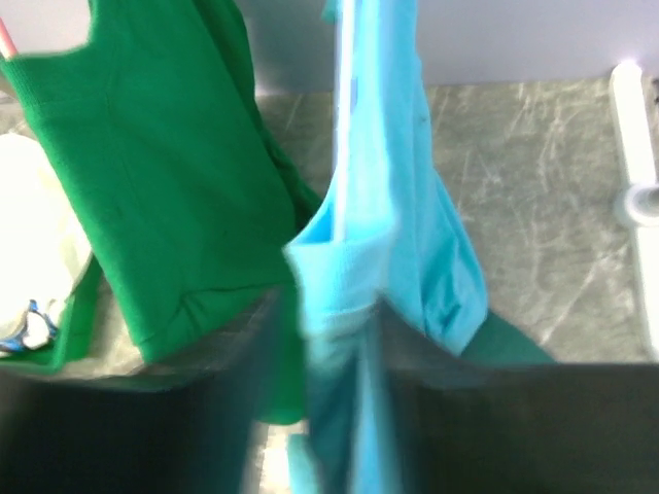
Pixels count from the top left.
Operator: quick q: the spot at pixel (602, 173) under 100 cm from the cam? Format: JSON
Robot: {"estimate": true}
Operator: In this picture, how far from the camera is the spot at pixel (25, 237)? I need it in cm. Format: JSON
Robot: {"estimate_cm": 51.4}
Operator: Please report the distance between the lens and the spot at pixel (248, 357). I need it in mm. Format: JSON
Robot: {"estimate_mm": 94}
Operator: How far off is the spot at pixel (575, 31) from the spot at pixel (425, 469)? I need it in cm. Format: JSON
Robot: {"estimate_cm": 56.4}
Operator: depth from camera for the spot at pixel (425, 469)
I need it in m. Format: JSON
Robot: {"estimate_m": 0.062}
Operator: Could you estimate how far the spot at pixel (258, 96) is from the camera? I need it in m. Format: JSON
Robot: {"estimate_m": 0.617}
